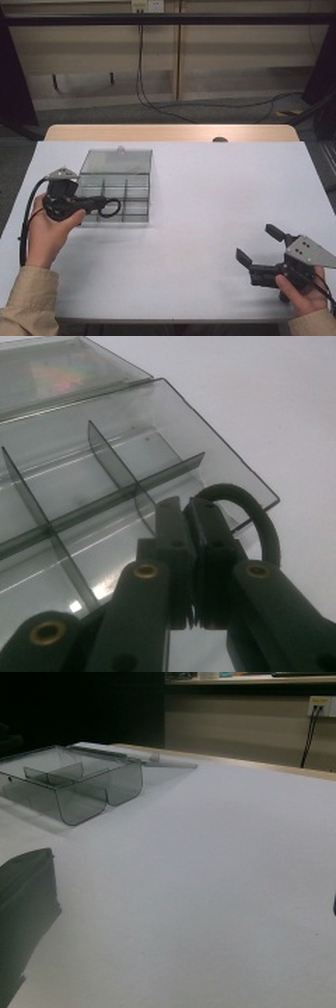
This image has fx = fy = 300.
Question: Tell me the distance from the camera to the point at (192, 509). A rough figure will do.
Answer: 102 mm

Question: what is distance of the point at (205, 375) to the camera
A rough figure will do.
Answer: 315 mm

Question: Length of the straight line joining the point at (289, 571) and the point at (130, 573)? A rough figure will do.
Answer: 176 mm

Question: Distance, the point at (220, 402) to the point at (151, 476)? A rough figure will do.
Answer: 144 mm

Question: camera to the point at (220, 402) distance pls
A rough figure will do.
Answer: 298 mm

